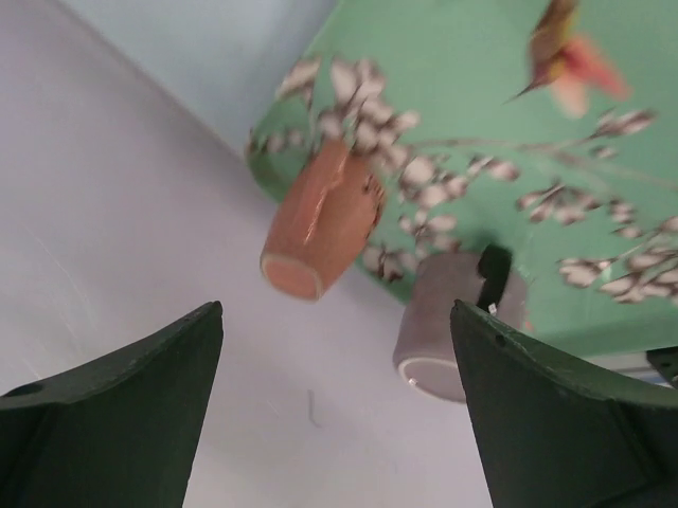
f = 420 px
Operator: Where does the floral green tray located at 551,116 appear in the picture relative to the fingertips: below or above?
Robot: The floral green tray located at 551,116 appears above the fingertips in the picture.
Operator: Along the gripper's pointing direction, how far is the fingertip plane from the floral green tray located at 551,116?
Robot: Around 108 millimeters to go.
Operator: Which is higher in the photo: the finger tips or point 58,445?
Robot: In the photo, the finger tips appear higher than point 58,445.
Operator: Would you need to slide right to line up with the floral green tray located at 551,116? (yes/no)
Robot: Yes.
